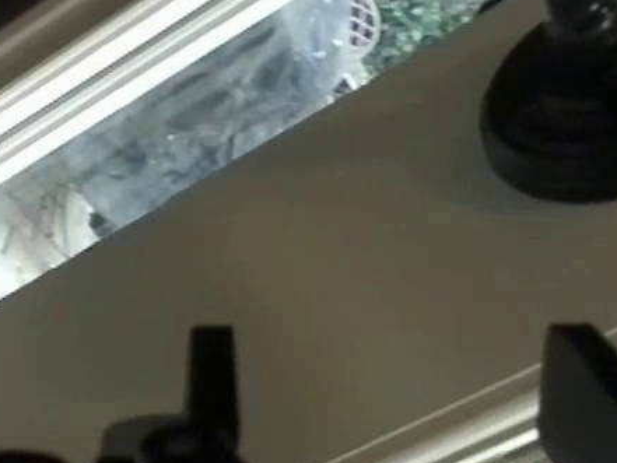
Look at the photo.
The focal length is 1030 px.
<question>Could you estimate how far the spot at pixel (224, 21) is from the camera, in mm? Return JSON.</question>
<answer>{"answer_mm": 1081}</answer>
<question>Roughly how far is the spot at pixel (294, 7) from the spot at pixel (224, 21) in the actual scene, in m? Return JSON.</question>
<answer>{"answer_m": 0.075}</answer>
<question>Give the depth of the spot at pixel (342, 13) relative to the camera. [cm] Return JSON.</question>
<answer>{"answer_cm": 109.0}</answer>
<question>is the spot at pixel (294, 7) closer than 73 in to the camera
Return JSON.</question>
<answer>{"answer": true}</answer>
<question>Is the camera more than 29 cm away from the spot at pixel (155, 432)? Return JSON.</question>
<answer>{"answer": false}</answer>
